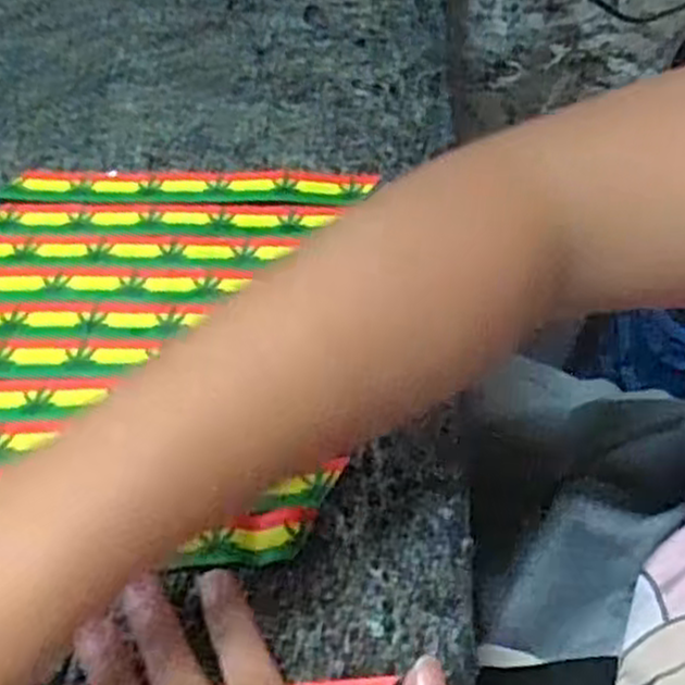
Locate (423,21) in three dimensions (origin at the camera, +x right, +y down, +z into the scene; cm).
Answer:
(5.0, -19.6, 50.7)

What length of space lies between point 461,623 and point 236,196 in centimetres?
22.4

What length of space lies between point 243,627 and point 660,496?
0.259 m

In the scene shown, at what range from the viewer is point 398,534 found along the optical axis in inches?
12.80

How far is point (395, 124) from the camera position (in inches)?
17.76

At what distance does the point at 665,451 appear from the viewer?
0.461m

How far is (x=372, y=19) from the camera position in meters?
0.505

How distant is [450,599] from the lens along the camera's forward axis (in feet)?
1.025

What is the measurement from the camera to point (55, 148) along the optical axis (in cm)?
44.1

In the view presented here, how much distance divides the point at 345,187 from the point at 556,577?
0.230m

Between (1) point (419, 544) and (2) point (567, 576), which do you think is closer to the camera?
(1) point (419, 544)

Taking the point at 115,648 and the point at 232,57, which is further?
the point at 232,57

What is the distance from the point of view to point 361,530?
0.325 meters

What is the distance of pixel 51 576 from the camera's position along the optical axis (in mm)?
213

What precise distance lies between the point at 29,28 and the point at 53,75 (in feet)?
0.157

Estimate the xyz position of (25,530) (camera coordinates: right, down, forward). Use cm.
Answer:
(-7.6, 4.5, 21.4)

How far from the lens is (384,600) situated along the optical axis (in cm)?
31.0

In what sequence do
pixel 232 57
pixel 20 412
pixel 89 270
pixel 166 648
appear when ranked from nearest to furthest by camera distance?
1. pixel 166 648
2. pixel 20 412
3. pixel 89 270
4. pixel 232 57

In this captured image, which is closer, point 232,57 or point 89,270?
point 89,270

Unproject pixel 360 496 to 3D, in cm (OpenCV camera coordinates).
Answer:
(0.8, 5.9, 33.1)

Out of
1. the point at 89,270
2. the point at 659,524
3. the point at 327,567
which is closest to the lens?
the point at 327,567

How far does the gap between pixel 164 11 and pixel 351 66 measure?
0.398 feet

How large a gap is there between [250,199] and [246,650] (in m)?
0.218
